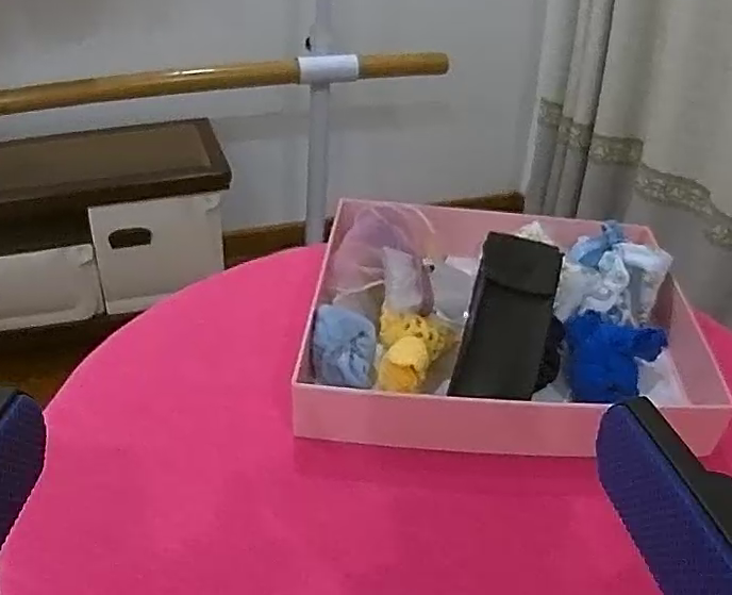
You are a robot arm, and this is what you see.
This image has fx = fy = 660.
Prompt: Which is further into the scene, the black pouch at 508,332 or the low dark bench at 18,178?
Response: low dark bench

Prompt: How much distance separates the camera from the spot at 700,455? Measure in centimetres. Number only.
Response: 37.1

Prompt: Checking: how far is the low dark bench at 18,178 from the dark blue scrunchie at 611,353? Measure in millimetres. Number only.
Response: 1248

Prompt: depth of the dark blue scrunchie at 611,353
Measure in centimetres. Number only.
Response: 39.6

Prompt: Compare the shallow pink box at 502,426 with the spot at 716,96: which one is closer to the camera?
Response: shallow pink box at 502,426

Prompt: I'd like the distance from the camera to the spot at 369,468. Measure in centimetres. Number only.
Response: 36.1

